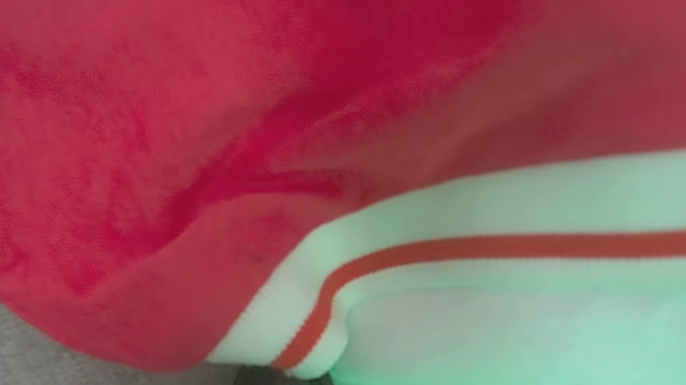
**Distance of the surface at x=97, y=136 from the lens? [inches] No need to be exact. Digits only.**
3

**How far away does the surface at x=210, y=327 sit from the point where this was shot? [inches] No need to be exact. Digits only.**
3

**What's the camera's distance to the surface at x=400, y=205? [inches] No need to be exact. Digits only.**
4

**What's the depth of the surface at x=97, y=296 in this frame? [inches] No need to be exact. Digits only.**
3

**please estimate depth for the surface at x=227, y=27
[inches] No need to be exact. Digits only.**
4

